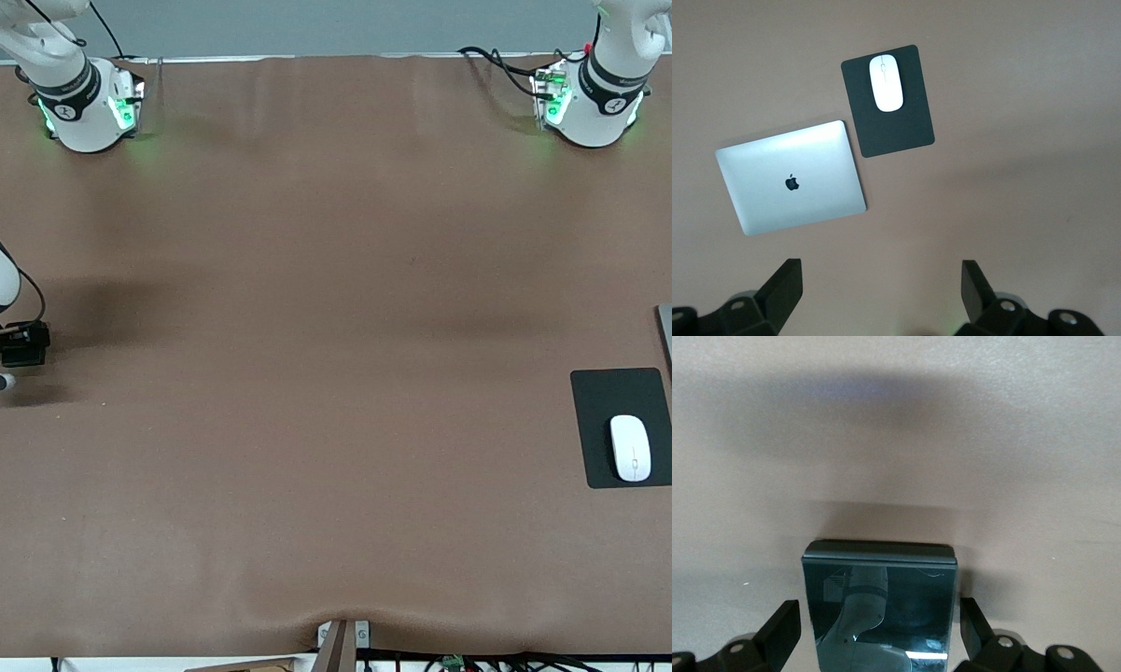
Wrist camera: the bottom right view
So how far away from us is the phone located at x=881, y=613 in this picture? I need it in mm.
131 millimeters.
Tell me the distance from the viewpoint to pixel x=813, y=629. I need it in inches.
5.4 inches.
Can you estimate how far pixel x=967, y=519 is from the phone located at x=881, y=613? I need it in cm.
6.1 centimeters.
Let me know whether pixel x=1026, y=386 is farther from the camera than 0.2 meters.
No.
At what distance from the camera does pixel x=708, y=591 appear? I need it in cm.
15.9 centimeters.
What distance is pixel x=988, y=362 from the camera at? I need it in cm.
10.4 centimeters.
